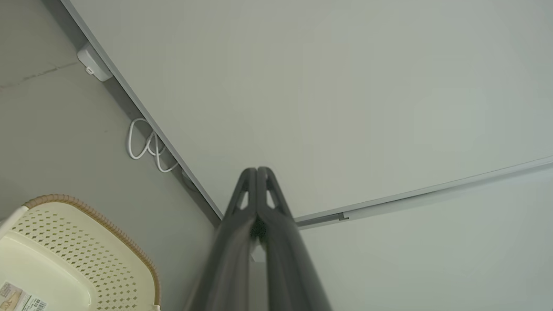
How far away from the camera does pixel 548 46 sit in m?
0.59

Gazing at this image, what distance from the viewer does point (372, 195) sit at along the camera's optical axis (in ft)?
2.83

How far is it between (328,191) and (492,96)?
50.4 centimetres

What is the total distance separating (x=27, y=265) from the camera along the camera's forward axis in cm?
38.9

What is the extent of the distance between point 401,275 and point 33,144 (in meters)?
1.27

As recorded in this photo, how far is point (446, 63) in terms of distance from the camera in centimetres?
61.7

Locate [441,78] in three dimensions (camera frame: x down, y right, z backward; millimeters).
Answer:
(-189, 405, -639)

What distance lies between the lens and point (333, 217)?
93.5cm

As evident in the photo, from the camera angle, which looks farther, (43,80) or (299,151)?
(299,151)

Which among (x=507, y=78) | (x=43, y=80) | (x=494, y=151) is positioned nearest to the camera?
(x=43, y=80)

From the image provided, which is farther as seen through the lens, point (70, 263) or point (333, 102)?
point (333, 102)

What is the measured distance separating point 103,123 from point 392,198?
2.957 feet

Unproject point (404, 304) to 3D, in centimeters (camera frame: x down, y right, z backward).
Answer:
(68.7, 58.7, -117.8)

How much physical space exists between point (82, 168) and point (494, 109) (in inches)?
40.52

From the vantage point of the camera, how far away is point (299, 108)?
69.3 cm

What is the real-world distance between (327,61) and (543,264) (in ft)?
3.86

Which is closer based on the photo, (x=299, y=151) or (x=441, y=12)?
(x=441, y=12)

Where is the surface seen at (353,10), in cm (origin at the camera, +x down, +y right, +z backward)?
(-31.6, 16.7, -56.0)

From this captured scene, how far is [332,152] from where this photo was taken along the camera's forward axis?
76.7 cm

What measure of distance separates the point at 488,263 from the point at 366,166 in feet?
2.29

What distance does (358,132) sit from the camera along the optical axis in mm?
729

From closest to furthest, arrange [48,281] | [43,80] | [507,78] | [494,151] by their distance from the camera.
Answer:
[48,281] → [43,80] → [507,78] → [494,151]

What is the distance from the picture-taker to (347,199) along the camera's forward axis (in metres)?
0.87
